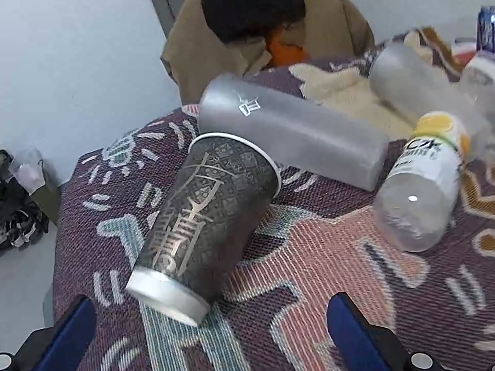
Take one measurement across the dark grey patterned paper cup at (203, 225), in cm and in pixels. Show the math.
True size: about 6.6 cm
Edges: (163, 205), (243, 246)
Size in pixels = sqrt((243 - 163)^2 + (246 - 205)^2) = 90 px
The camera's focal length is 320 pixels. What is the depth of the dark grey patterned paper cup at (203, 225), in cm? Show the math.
Depth = focal length * true size / size in pixels = 320 * 6.6 / 90 = 23.5 cm
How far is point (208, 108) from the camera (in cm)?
31.6
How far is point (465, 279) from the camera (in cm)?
18.5
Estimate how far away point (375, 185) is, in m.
0.272
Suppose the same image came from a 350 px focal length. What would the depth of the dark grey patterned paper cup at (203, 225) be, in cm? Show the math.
Depth = focal length * true size / size in pixels = 350 * 6.6 / 90 = 25.7 cm
